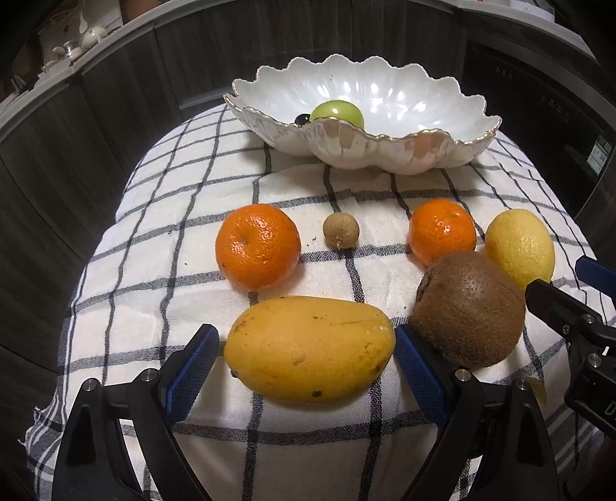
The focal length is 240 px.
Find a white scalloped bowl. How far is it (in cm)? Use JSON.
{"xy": [408, 150], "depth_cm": 12.8}
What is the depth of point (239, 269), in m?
0.11
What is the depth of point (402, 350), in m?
0.10
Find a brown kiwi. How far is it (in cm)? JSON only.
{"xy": [469, 308], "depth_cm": 7.5}
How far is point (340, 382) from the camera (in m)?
0.08
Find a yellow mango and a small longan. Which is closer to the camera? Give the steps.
Yellow mango: pixel (310, 349), depth ≈ 8.3 cm
Small longan: pixel (340, 236), depth ≈ 13.9 cm
Comparison: 8.3 < 13.9
Closer to the camera: yellow mango
